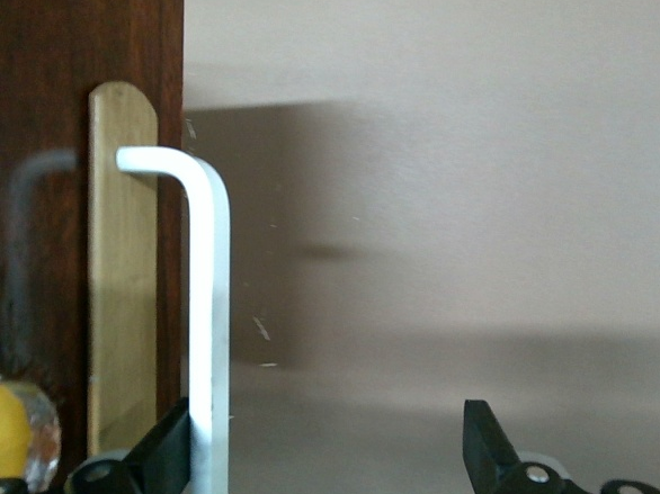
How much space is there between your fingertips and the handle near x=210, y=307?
6.8 centimetres
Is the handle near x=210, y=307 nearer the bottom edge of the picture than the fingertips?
no
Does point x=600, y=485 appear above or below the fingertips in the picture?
below
